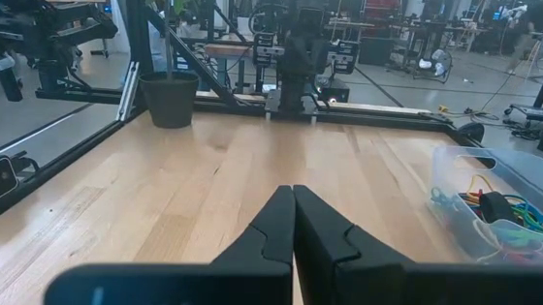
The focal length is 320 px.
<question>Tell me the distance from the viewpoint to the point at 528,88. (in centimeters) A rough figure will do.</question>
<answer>357</answer>
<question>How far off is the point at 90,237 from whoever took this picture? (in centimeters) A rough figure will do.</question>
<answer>34</answer>
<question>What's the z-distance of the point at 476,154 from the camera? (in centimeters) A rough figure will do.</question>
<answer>60</answer>
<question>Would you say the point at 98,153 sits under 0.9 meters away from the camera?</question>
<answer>yep</answer>
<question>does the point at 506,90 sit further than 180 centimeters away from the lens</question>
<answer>yep</answer>
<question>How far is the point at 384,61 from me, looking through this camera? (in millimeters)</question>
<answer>4013</answer>
